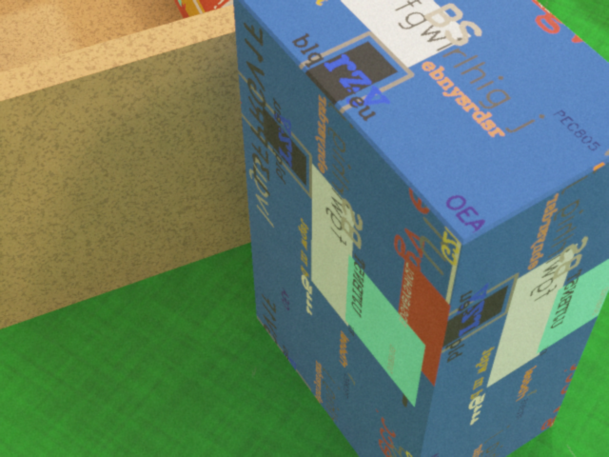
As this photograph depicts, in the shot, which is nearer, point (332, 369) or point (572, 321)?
point (572, 321)

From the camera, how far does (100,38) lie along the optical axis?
1.703 ft

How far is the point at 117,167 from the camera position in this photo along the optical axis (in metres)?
0.380

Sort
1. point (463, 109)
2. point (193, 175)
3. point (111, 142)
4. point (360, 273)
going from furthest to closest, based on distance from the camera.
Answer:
point (193, 175), point (111, 142), point (360, 273), point (463, 109)

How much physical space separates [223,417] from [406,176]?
0.180 metres

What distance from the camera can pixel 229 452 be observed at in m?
0.393

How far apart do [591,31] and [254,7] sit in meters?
0.286

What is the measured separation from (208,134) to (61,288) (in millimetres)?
91

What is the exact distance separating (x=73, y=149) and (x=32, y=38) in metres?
0.176

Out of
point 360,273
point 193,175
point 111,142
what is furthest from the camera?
point 193,175

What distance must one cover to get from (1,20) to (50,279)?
0.174m

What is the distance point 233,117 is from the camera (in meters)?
0.386

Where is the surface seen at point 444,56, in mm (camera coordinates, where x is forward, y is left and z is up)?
(275, -36, 44)

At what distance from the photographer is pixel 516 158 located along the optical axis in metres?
0.255

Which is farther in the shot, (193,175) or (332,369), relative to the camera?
(193,175)

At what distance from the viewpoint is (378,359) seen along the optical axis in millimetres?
325

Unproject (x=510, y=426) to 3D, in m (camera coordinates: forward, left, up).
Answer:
(0.366, -0.071, -0.068)

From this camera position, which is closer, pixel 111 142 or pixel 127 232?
pixel 111 142

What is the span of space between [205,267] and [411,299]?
176 mm

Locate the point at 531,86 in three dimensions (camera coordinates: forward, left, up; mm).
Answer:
(269, -57, 36)

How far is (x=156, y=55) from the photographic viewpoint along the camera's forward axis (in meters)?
0.347

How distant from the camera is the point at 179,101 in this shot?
368mm

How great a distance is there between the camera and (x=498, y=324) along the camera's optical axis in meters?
0.289
